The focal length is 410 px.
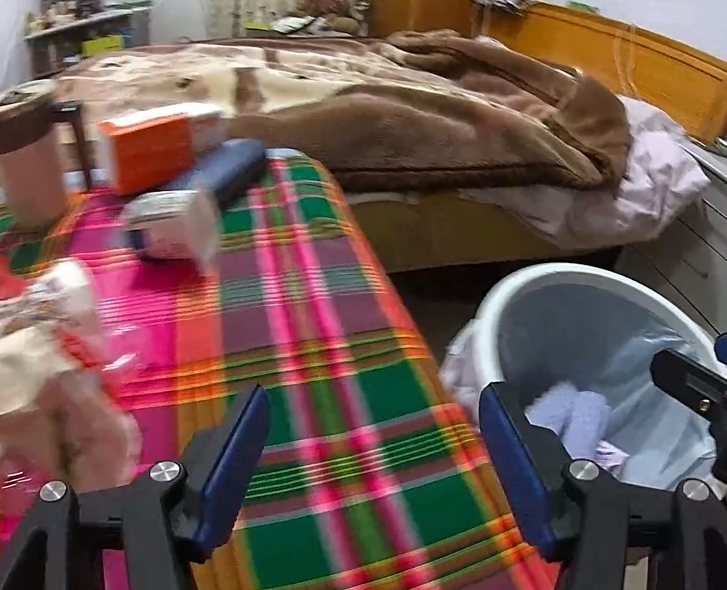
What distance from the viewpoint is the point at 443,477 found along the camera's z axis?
0.616 feet

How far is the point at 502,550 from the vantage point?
15.7cm

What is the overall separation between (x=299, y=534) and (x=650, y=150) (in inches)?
35.21

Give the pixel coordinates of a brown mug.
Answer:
(25, 161)

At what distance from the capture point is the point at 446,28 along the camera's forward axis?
67.74 inches

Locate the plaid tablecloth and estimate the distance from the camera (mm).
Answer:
(316, 349), 241 mm

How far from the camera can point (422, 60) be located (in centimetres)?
124.4

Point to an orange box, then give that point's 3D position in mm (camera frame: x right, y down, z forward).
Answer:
(149, 153), at (-208, -135, 342)

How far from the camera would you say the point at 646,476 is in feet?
0.938

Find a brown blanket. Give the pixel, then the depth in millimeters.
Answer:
(382,108), 647 millimeters

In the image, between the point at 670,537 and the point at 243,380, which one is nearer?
the point at 670,537

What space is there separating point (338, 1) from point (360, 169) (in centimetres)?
209.1

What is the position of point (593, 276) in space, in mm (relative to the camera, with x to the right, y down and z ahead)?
(204, -15, 325)

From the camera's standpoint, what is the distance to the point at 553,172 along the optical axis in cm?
64.5

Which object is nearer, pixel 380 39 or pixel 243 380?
pixel 243 380

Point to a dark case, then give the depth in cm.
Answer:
(228,169), 35.9 cm

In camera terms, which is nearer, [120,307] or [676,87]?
[120,307]

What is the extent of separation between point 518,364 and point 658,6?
1.472 meters

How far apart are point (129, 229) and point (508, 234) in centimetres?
65.8

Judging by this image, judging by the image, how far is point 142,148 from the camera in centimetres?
33.3

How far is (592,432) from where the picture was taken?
303 millimetres

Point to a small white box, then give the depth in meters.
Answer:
(173, 224), 0.253 meters

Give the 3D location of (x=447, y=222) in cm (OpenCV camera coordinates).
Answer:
(14.7, -12.8, 70.5)
